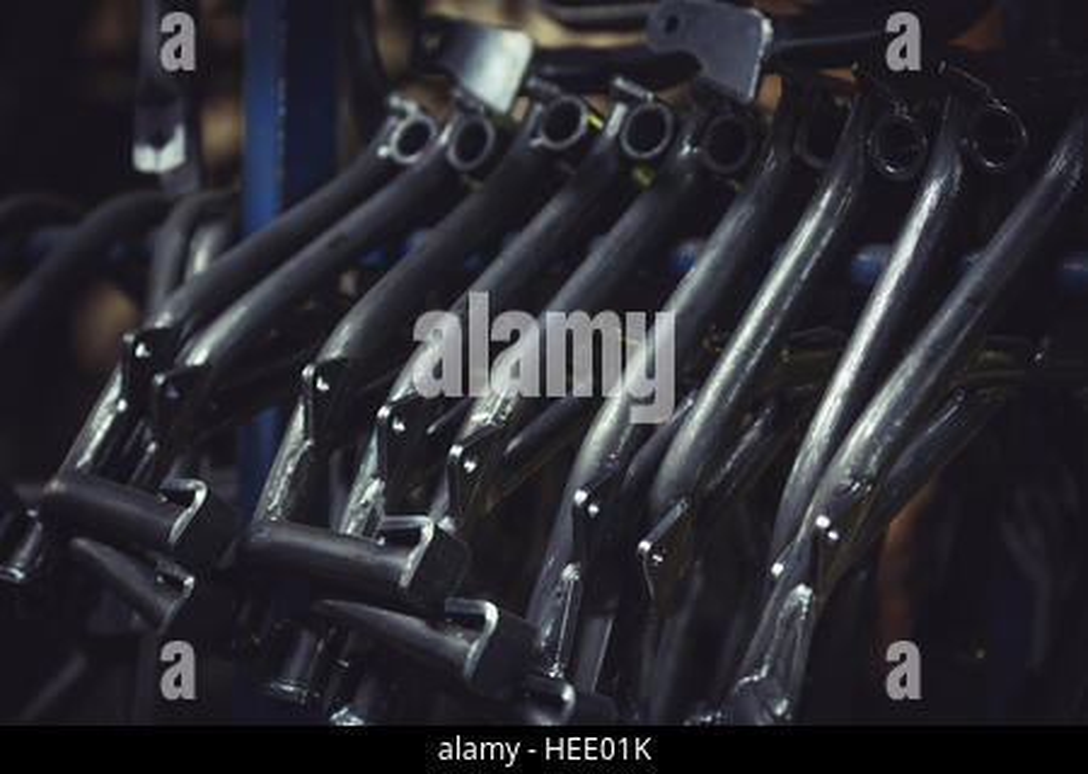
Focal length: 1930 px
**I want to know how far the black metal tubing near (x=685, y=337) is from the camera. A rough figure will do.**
The black metal tubing near (x=685, y=337) sits about 53 inches away.

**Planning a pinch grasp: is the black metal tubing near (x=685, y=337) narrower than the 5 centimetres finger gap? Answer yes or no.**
yes

